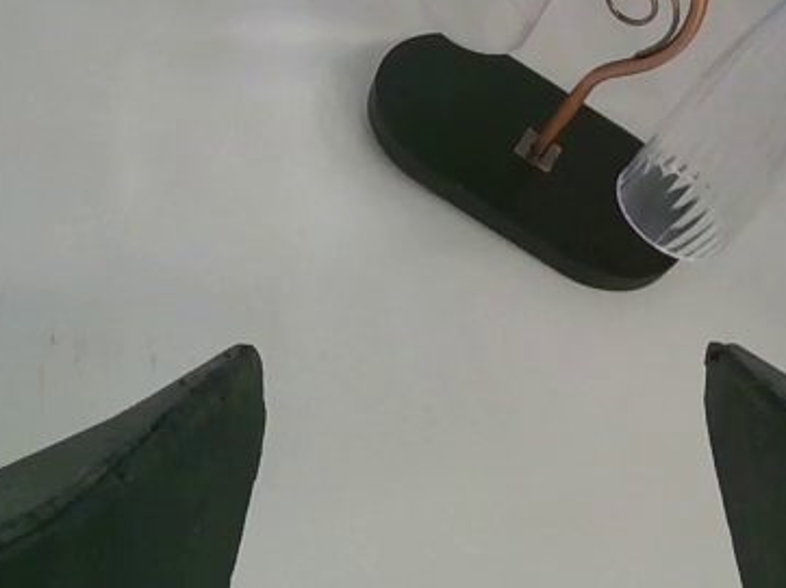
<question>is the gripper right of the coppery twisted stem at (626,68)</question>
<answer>No</answer>
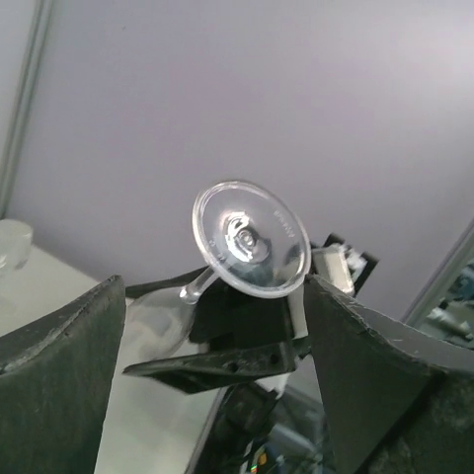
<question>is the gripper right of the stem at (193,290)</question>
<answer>Yes</answer>
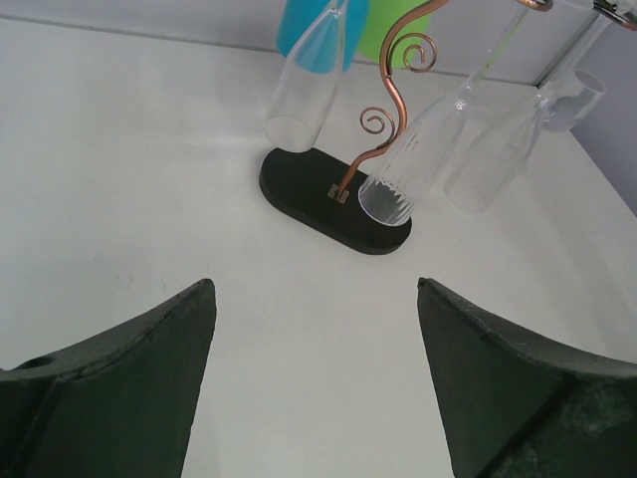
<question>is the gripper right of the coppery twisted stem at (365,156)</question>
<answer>No</answer>
